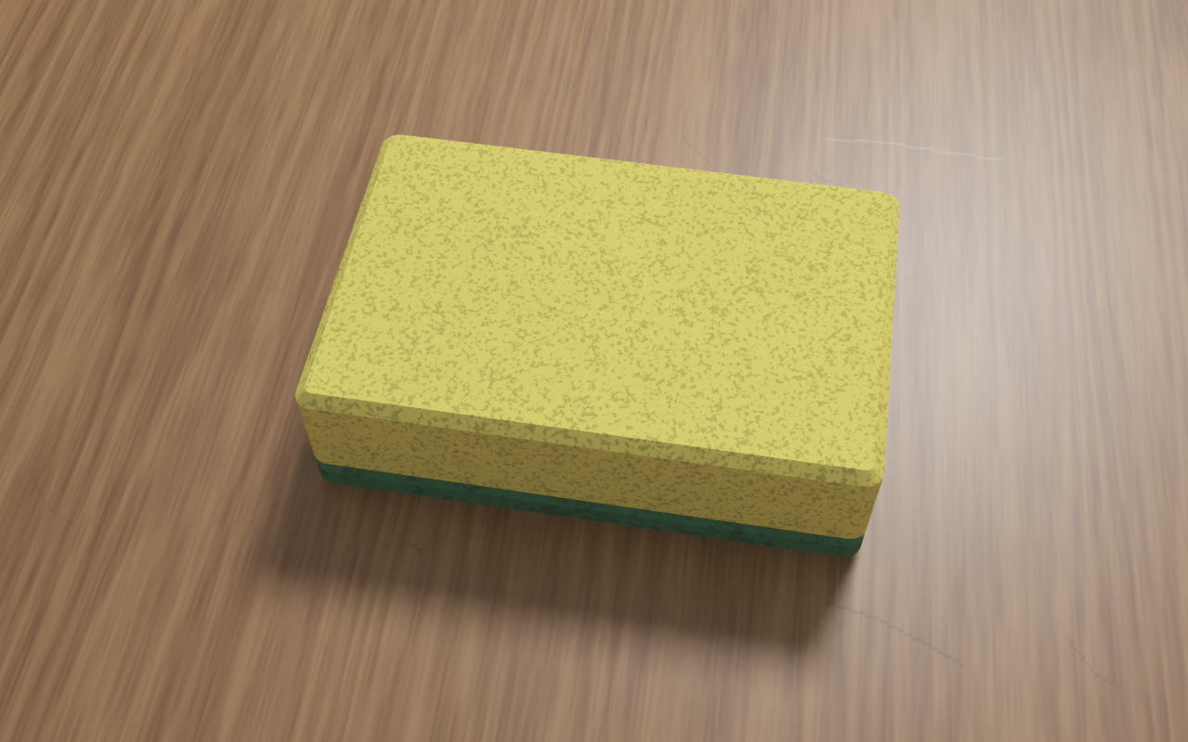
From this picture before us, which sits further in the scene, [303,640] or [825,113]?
[825,113]

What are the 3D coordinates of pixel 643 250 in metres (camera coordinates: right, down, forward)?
(0.009, -0.022, 0.259)

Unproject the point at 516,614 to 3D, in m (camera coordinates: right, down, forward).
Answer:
(-0.014, 0.043, 0.248)

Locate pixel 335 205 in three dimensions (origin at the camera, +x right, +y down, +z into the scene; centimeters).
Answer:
(-5.6, -3.6, 30.4)

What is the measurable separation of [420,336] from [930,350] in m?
0.10

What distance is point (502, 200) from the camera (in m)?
0.27

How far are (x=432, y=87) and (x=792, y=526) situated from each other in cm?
14.1

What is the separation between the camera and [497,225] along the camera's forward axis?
0.26 meters

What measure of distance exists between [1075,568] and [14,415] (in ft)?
0.67

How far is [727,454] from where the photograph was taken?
0.23 metres

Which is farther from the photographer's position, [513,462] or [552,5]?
[552,5]

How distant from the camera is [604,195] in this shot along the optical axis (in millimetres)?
267

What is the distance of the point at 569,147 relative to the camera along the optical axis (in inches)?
12.32

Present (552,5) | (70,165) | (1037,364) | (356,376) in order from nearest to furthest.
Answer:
(356,376) < (1037,364) < (70,165) < (552,5)

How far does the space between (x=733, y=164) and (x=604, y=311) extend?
0.07 m

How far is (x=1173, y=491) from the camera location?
10.30 inches

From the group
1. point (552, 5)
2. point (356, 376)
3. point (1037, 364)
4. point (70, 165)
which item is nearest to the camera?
point (356, 376)

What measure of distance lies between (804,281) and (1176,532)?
0.272 feet

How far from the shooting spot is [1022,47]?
1.085ft

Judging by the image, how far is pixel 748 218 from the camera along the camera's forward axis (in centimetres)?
26.3

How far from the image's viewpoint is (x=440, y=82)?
0.33 metres

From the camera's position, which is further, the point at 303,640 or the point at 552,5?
the point at 552,5

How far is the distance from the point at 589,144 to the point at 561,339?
80mm
